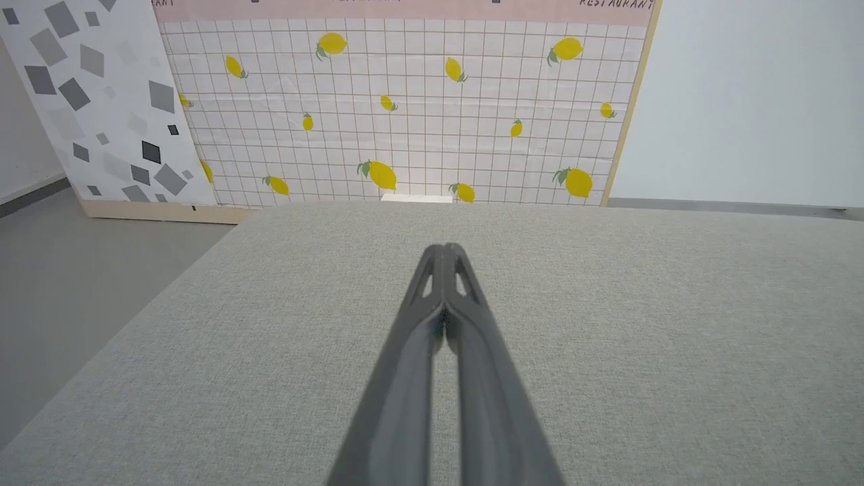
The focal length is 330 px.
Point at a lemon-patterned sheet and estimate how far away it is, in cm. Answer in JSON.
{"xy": [346, 109], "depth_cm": 89.1}
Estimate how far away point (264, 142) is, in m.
0.95
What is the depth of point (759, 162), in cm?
106.7
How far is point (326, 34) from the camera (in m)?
0.80
